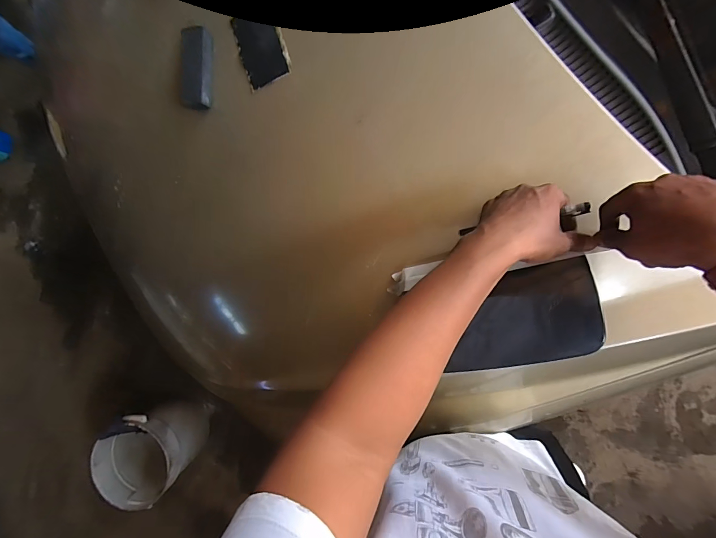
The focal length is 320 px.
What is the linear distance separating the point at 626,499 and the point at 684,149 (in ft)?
4.592

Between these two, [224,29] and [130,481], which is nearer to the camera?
[224,29]

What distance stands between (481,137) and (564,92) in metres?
0.101

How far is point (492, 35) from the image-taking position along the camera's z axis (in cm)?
42.0

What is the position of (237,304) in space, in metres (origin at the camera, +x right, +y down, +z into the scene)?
(-0.411, 0.123, 1.109)

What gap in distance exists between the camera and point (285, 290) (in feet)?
3.868

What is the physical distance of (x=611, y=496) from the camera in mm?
1195

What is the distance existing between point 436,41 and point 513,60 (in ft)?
0.363

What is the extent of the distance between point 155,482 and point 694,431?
1993mm

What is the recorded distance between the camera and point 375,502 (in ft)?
0.810

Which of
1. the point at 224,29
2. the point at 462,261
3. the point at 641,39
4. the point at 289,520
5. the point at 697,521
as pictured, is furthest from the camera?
the point at 697,521

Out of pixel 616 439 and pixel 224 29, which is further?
pixel 616 439

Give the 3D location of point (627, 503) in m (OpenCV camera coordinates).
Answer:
(0.987, 0.858, 1.189)

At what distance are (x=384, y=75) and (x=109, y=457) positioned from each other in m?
1.575

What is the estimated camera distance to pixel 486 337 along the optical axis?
1.956 ft

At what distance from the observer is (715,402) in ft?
3.963

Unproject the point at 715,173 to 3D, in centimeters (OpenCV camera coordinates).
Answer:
(43.1, -11.6, 39.1)

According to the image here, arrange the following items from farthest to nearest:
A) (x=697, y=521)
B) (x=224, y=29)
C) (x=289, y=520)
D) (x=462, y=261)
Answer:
1. (x=697, y=521)
2. (x=224, y=29)
3. (x=462, y=261)
4. (x=289, y=520)

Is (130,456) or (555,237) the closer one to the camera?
(555,237)

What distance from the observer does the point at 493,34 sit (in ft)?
1.375

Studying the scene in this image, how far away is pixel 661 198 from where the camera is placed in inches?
11.56

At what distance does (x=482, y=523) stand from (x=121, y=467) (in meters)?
1.464

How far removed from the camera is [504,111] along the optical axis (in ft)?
1.380
